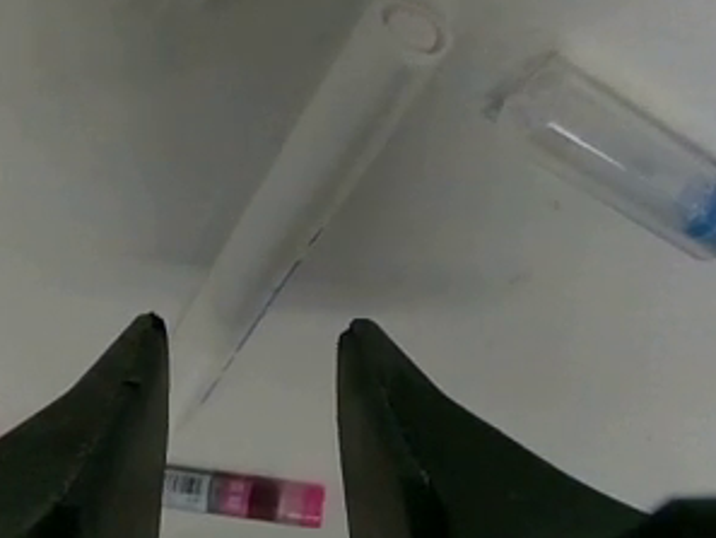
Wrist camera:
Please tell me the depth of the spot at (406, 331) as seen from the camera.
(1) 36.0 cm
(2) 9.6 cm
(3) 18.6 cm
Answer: 3
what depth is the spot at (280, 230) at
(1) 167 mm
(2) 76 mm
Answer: 1
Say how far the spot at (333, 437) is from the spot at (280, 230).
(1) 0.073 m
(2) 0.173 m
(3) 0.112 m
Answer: 1
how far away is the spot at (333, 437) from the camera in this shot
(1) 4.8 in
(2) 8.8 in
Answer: 2
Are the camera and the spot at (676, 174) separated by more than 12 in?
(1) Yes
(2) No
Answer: 2
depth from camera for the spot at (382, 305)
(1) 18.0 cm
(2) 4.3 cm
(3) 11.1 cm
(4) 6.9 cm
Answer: 1
